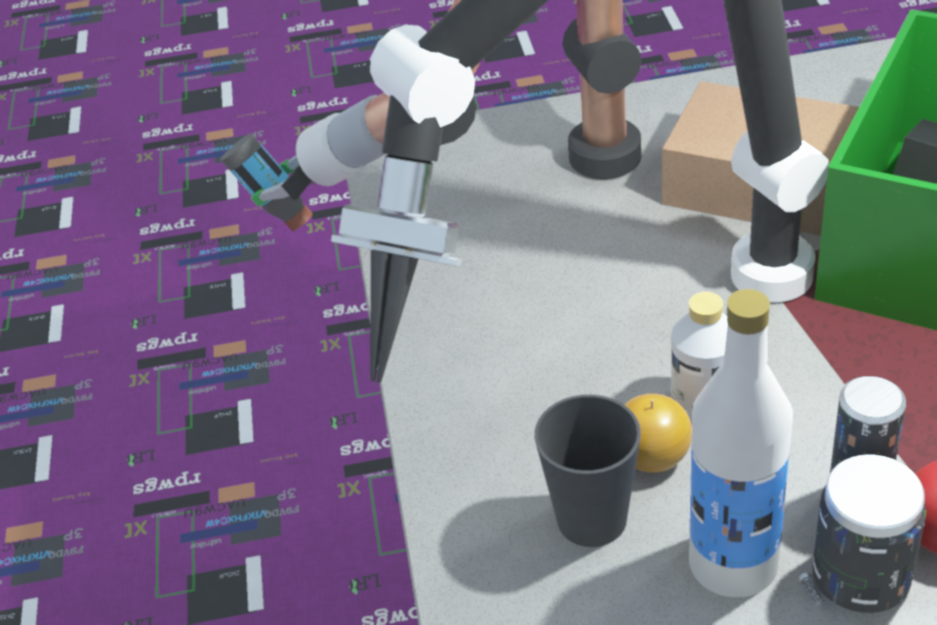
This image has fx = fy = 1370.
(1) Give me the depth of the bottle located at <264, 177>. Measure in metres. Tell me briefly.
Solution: It's about 1.46 meters away.
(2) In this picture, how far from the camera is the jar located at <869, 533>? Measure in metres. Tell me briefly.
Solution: It's about 1.06 meters away.
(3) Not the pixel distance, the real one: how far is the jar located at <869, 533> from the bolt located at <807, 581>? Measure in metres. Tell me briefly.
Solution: 0.11 meters
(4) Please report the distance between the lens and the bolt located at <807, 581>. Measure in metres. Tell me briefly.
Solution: Approximately 1.15 meters.
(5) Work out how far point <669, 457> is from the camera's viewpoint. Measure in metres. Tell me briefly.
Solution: I'd estimate 1.23 meters.
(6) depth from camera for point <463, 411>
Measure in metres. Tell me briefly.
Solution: Point <463, 411> sits about 1.34 meters away.
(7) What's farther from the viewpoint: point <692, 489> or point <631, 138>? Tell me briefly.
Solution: Point <631, 138> is more distant.
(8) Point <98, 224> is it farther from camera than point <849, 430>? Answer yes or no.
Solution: yes
